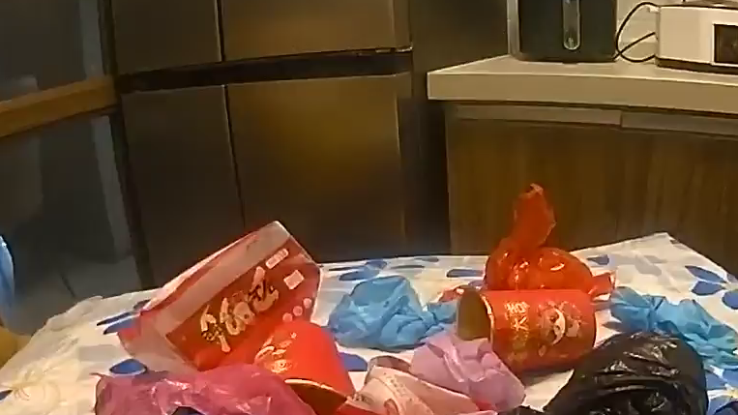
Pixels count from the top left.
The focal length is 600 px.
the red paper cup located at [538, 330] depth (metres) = 0.378
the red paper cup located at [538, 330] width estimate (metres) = 0.052
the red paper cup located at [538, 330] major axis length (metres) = 0.095
